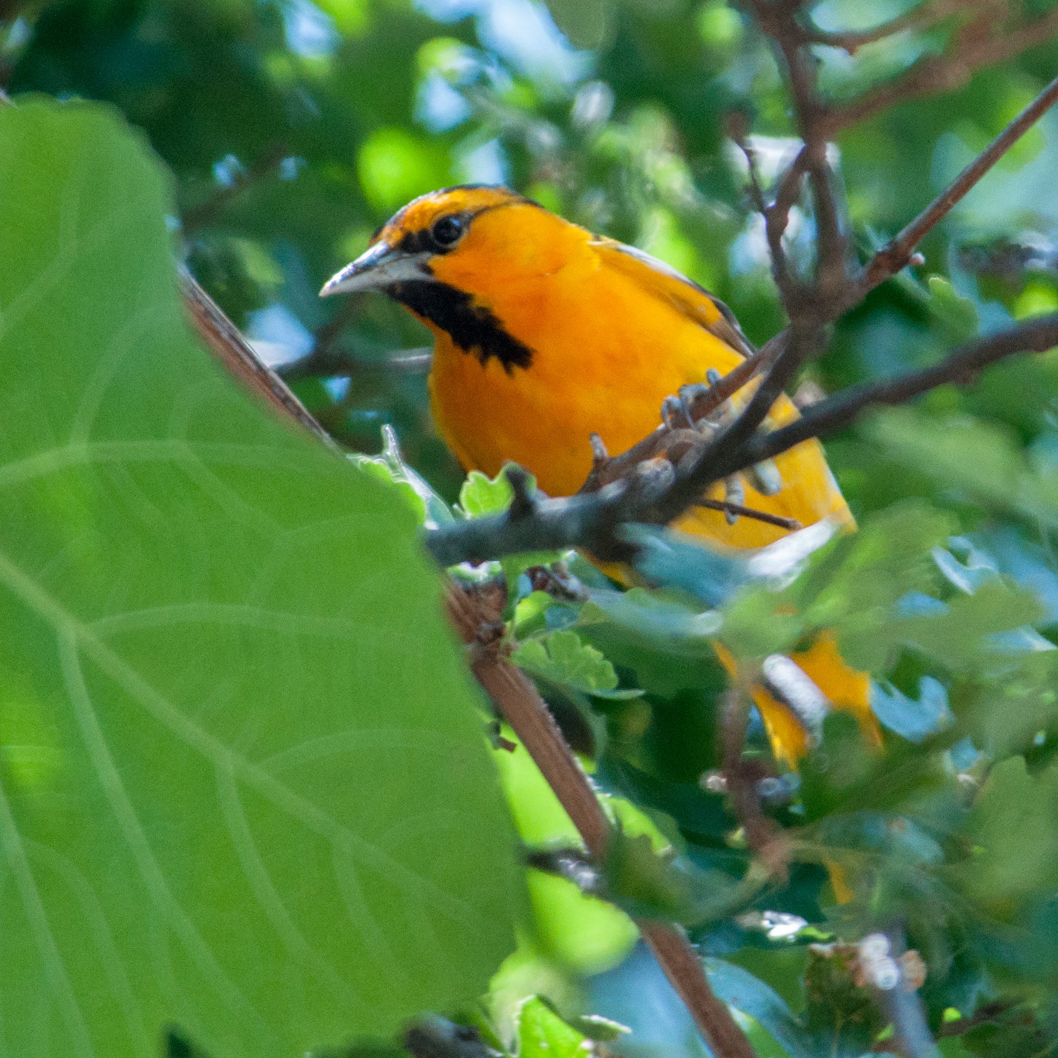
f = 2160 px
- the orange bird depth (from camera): 37.9 centimetres
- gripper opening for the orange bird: 5.0 centimetres
